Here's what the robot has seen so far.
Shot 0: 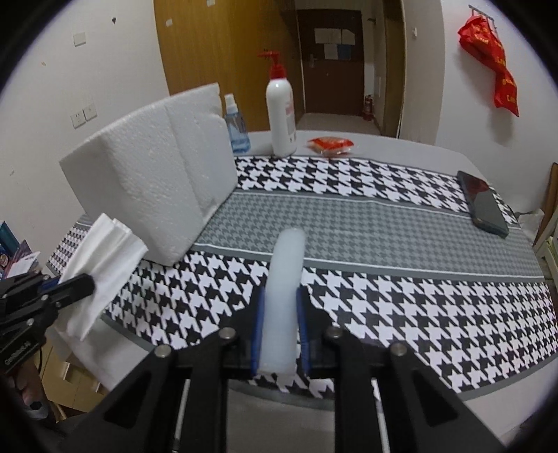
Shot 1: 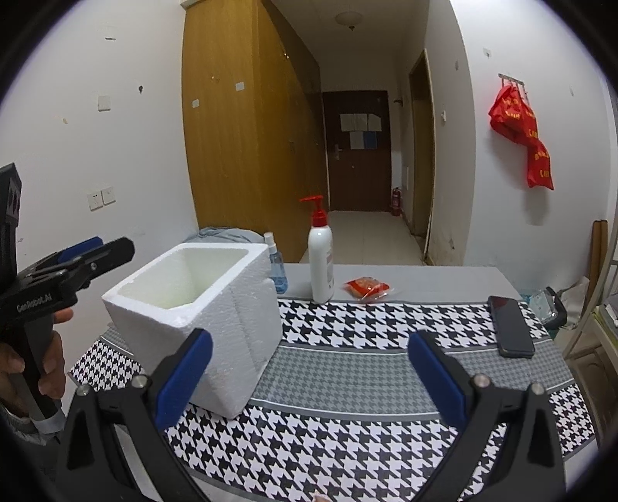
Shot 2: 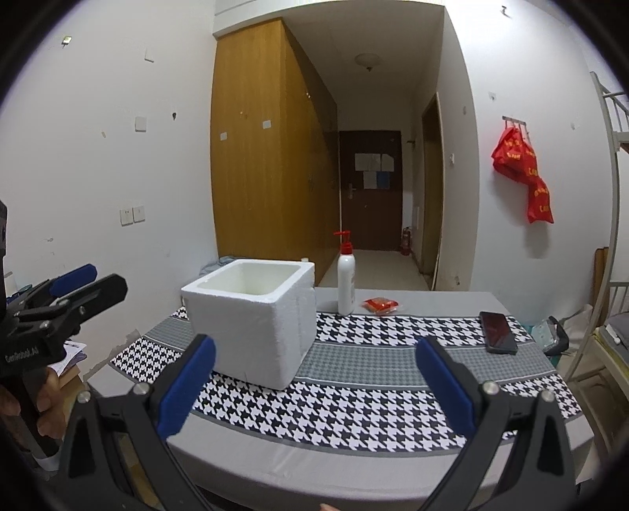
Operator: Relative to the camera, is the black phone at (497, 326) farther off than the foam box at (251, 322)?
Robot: yes
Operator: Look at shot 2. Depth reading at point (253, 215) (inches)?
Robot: It's roughly 65.5 in from the lens.
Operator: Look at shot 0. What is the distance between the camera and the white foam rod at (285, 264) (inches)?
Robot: Maybe 5.6 in.
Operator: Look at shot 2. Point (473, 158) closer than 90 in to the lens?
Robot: yes
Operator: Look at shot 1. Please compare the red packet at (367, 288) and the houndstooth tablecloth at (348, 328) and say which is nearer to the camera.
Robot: Closer: the houndstooth tablecloth
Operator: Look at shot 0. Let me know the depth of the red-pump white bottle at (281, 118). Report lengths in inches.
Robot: Approximately 12.7 in.
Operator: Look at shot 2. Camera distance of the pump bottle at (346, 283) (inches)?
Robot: Close to 21.6 in.
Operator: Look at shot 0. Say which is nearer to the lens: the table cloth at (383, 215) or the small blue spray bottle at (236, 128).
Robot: The table cloth is in front.
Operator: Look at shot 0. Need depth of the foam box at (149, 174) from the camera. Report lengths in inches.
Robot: 5.9 in or so.
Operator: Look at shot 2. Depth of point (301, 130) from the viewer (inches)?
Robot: It's about 72.8 in away.
